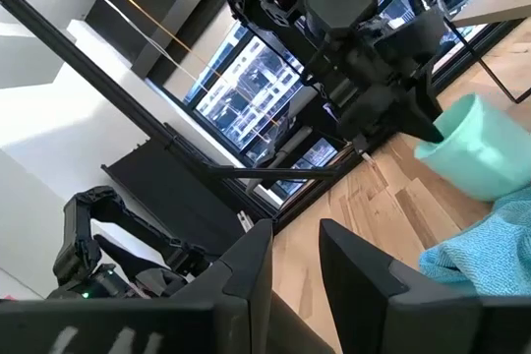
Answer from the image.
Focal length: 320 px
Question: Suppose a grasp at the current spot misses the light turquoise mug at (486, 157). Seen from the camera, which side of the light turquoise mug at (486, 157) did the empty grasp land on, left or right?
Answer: left

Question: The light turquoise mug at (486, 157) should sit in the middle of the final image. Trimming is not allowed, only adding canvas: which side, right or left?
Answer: right

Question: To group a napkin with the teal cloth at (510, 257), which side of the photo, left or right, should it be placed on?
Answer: right

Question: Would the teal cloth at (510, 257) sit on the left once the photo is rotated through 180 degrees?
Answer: yes

